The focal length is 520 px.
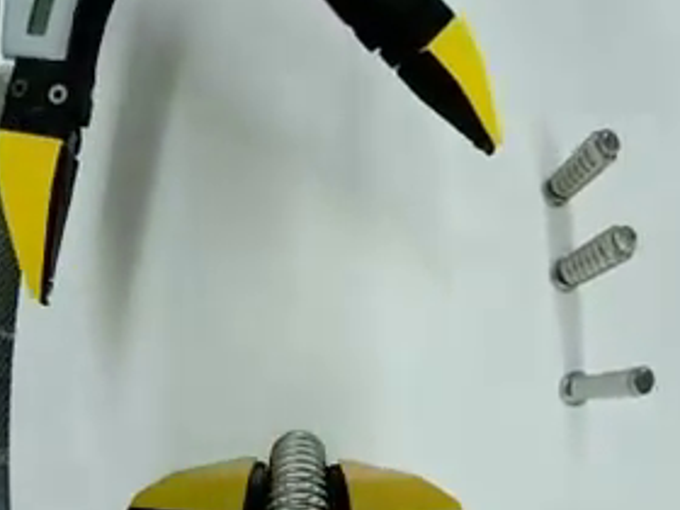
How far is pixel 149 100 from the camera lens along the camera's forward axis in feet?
0.827

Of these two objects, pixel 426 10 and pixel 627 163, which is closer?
pixel 426 10

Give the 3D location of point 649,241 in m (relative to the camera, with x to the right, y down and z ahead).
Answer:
(0.175, -0.006, 0.253)

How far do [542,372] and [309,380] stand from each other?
110mm

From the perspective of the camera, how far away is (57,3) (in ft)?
0.388

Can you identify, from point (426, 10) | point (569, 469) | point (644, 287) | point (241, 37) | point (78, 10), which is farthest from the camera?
point (241, 37)

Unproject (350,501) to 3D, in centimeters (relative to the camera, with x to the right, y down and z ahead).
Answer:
(0.3, 4.7, 9.0)

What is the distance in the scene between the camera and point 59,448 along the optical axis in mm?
198

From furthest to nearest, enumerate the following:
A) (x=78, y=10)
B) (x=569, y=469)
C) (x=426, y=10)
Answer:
(x=569, y=469) > (x=426, y=10) > (x=78, y=10)

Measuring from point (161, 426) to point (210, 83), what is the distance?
0.175 m

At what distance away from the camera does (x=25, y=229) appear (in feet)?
0.404

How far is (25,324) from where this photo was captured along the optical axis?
0.697ft

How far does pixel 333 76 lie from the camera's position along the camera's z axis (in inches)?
10.41

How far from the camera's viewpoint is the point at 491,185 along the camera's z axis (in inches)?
9.95

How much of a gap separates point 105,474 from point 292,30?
251 mm

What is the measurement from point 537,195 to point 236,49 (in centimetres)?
18.0

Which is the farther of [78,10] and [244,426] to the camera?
[244,426]

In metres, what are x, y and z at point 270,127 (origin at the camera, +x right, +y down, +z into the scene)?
(-0.034, -0.064, 0.252)

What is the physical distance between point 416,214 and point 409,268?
0.027 meters

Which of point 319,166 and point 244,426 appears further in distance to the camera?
point 319,166

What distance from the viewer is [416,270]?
0.237 meters

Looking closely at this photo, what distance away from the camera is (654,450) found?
21.9 centimetres

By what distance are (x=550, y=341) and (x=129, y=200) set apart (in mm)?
215
